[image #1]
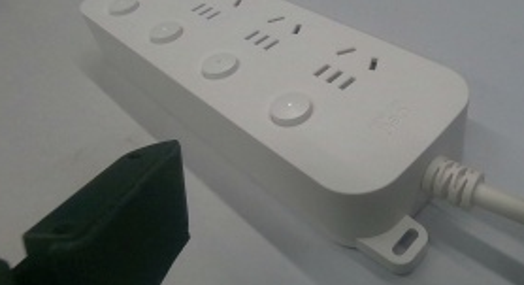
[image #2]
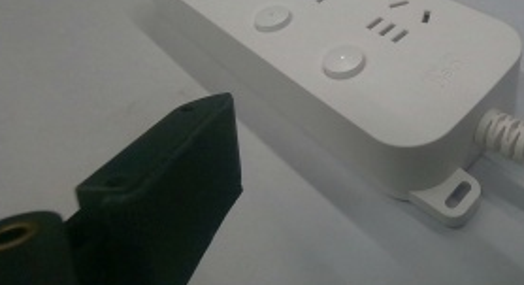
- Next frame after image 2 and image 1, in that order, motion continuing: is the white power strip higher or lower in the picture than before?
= lower
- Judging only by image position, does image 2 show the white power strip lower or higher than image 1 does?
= higher
